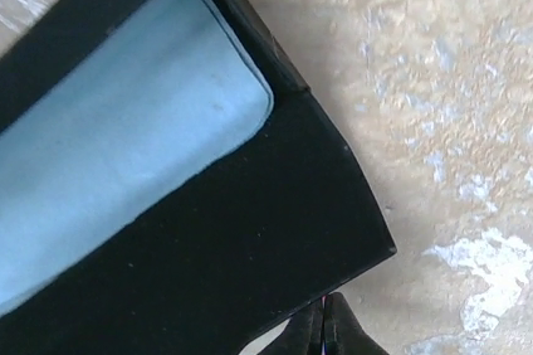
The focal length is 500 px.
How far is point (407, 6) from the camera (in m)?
0.136
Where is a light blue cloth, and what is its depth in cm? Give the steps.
Pixel: (170, 96)
Endpoints: (33, 107), (128, 221)
Size in pixels = sqrt((128 - 33)**2 + (221 - 107)**2) = 148 px
Actual size ~ 4.1 cm
Depth = focal length * actual size / size in pixels = 500 * 4.1 / 148 = 13.9 cm
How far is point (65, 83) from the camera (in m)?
0.138
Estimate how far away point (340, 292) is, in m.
0.148
